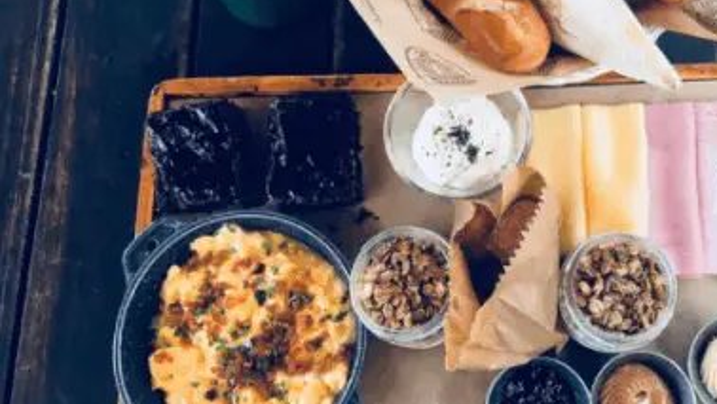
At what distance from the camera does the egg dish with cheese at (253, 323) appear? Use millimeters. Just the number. 964
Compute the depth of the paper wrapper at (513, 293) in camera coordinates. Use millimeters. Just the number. 896
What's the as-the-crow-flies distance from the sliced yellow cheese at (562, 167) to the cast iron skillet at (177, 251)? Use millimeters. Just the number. 276
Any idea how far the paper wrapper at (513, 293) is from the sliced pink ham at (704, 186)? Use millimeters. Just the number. 202
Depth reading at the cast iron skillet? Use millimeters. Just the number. 968
